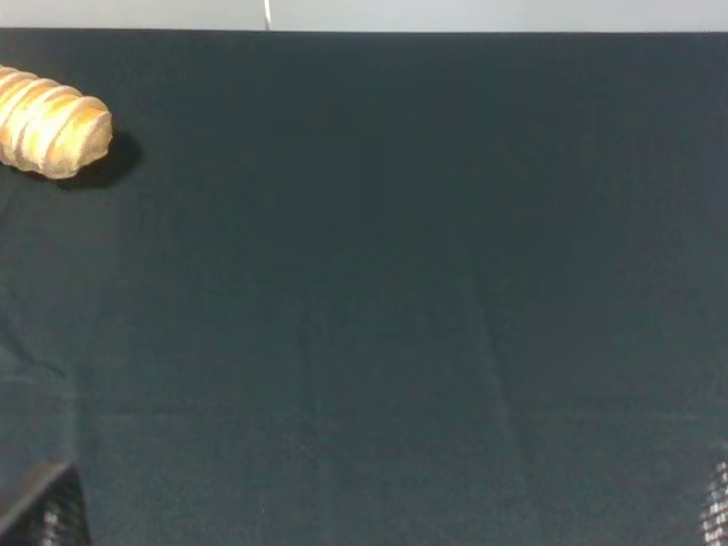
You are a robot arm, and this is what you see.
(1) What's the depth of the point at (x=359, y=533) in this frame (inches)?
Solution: 14.4 in.
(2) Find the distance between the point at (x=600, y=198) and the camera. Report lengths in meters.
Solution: 0.525 m.
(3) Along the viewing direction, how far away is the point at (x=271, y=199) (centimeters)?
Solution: 51.3 cm.
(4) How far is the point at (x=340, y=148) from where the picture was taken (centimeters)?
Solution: 55.1 cm.
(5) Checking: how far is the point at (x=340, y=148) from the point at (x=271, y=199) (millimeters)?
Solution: 70 mm.
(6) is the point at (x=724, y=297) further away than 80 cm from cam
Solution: No.
